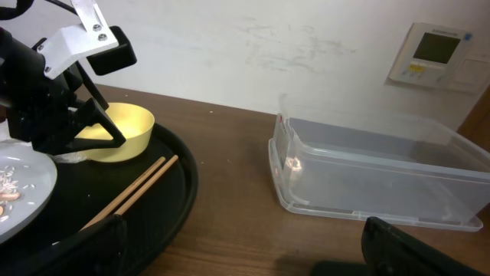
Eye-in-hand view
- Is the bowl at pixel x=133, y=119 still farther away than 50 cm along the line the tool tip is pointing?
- nope
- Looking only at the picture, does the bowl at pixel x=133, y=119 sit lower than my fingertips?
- nope
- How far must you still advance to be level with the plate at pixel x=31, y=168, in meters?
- 0.196 m
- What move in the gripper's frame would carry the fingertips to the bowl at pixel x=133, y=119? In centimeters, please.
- left by 18.6 cm / down by 7.4 cm / forward by 31.8 cm
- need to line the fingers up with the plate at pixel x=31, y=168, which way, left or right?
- left
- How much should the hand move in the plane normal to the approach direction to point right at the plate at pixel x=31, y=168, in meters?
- left by 0.271 m / down by 0.096 m
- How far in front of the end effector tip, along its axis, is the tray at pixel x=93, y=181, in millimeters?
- 197 mm
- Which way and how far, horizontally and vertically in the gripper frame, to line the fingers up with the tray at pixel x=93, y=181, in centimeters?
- left by 19.7 cm / down by 11.6 cm
